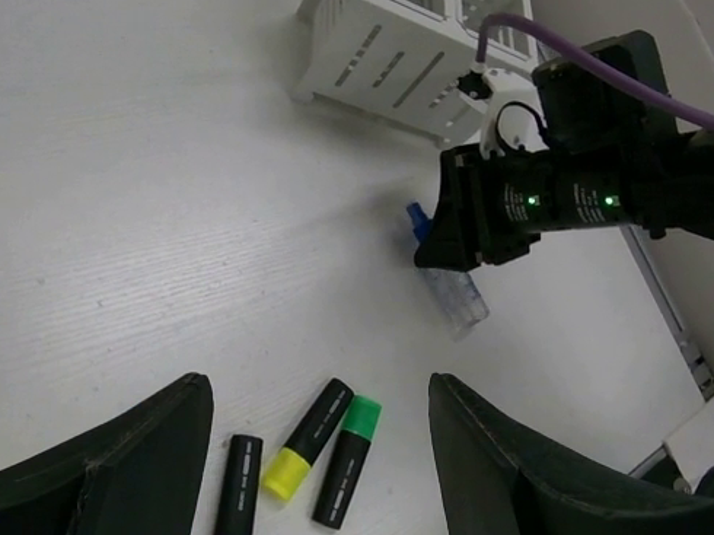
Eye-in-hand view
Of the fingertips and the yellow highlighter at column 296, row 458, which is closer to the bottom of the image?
The yellow highlighter at column 296, row 458.
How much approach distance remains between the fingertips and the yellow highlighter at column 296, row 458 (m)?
0.107 metres.
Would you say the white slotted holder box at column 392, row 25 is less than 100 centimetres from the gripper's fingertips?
Yes.
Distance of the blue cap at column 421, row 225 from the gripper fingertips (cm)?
41.0 centimetres.
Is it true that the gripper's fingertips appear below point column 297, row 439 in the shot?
No.
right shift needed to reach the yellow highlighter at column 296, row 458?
No.
